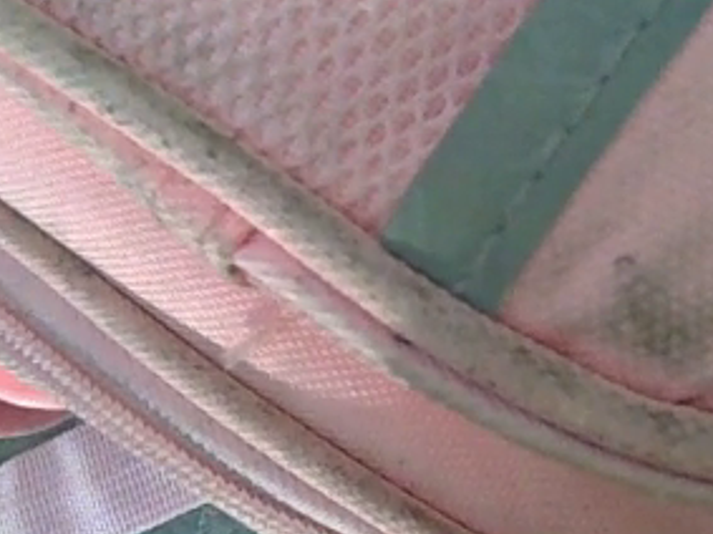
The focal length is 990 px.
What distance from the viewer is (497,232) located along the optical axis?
7.8cm

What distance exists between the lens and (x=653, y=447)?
7.5 centimetres

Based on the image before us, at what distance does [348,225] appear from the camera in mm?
81

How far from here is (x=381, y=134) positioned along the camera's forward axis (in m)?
0.08

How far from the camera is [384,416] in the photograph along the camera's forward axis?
0.281 feet

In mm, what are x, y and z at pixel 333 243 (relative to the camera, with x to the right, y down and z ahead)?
(-2, -2, 80)

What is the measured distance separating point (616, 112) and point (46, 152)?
5.2 cm

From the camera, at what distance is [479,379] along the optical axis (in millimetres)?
78

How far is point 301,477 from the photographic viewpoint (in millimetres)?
93

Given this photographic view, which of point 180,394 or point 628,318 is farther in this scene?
point 180,394

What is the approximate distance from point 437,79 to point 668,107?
0.02 m

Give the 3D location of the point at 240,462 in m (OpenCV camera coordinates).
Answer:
(-0.011, 0.019, 0.096)

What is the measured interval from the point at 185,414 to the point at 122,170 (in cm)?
2.5

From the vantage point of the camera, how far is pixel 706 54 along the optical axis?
74 mm

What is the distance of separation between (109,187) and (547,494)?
0.05m

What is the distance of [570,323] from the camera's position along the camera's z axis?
3.04 inches

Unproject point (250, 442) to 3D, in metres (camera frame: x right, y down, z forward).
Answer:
(-0.010, 0.016, 0.093)

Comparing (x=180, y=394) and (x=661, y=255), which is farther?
(x=180, y=394)
